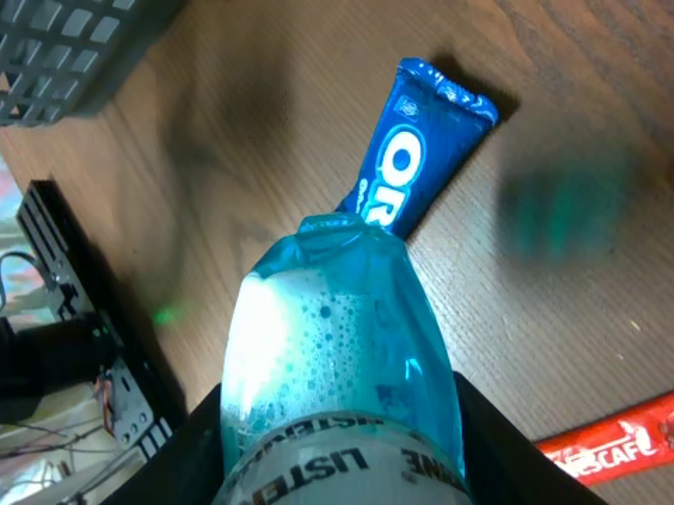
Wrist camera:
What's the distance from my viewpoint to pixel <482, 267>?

0.263 m.

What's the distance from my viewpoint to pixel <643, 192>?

0.219 m.

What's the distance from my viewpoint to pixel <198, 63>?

0.366 m.

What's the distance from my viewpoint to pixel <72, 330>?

0.410 m.

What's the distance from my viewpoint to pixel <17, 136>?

0.538 m.

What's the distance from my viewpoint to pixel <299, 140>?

0.322 m.

